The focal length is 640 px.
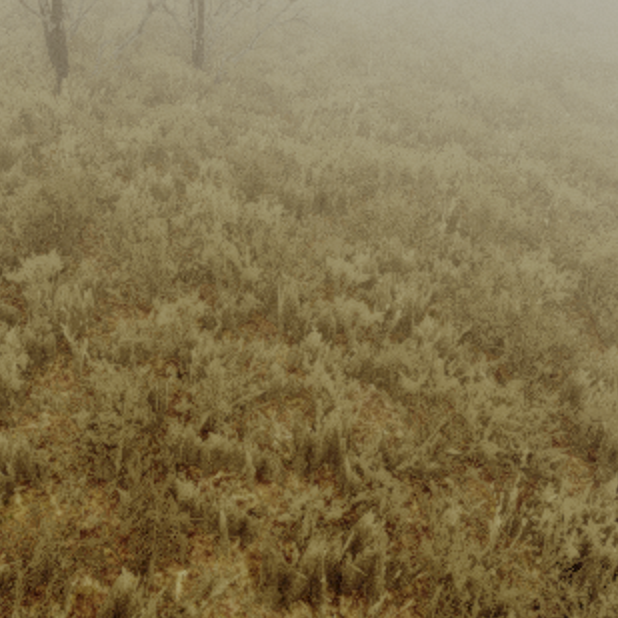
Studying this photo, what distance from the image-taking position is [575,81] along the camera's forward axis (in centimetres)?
967

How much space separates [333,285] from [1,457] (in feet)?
9.28

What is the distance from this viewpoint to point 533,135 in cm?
822

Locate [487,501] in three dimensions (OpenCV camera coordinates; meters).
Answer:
(0.93, 0.97, 3.69)

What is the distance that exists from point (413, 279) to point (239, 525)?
2376 mm

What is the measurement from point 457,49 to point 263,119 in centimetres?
553

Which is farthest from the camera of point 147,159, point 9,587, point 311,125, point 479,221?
point 311,125

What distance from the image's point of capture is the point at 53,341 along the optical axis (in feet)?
12.9

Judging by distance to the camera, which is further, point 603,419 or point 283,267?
point 283,267

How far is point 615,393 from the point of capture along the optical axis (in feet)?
14.0

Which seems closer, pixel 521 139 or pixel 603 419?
pixel 603 419

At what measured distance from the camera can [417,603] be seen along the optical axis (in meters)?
3.39

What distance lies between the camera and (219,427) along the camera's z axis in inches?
150

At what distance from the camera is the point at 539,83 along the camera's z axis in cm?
930

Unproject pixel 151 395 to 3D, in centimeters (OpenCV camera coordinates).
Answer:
(-94, 47, 385)

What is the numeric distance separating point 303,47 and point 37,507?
912 cm

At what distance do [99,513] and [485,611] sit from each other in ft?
6.28

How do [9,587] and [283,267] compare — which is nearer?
[9,587]

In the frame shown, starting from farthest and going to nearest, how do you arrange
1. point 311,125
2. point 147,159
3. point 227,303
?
point 311,125 → point 147,159 → point 227,303

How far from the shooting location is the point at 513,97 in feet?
28.2

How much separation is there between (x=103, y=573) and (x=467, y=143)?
21.2 ft

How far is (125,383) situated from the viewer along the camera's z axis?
3614 mm

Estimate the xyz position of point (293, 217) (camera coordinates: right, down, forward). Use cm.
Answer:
(-15, -85, 565)
